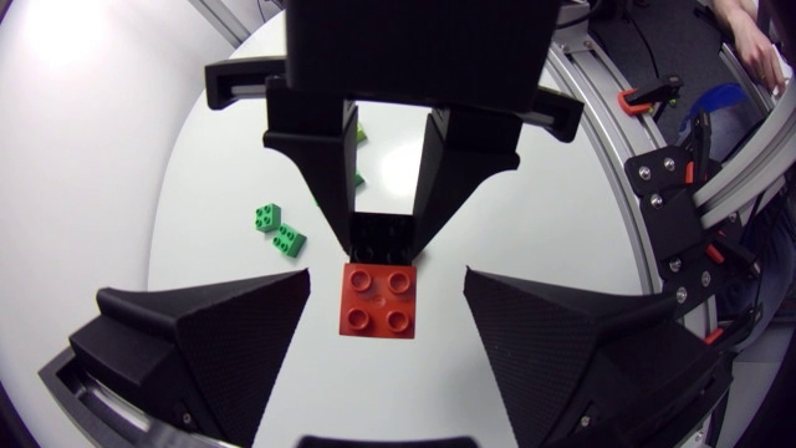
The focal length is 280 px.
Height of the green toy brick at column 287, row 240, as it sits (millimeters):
22
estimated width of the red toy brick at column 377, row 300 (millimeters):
29
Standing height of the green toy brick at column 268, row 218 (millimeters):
22
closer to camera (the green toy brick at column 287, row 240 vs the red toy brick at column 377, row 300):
red toy brick
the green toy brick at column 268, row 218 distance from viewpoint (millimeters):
350
